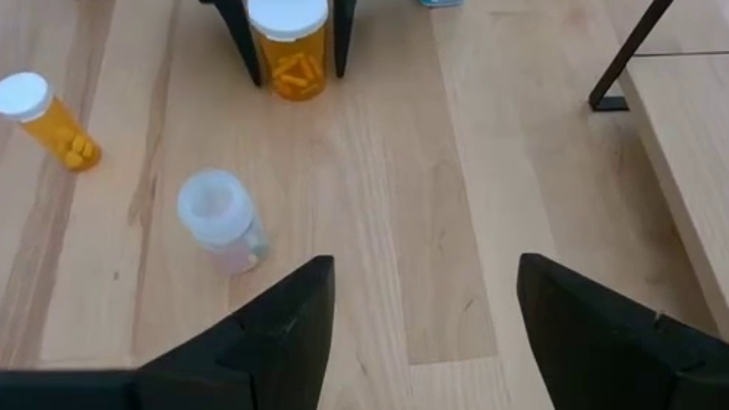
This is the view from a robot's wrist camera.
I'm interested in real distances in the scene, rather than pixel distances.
Between the spot at pixel column 390, row 258 and the spot at pixel column 404, row 204, the distance is 3.5cm.
Comparing how far the spot at pixel column 172, row 274 and the spot at pixel column 537, row 142 are from the camera, the farther is the spot at pixel column 537, row 142.
In this image, the depth of the spot at pixel column 404, row 204 is roughly 28.4cm.
Relative to the camera, the spot at pixel column 441, row 324 sits at a depth of 25.4cm.
The camera depth at the spot at pixel column 390, row 258 is 27.0cm.
The range from the camera to the spot at pixel column 113, row 235 is 27.2cm.
The spot at pixel column 113, row 235 and the spot at pixel column 537, row 142 sit about 26.4cm from each other.
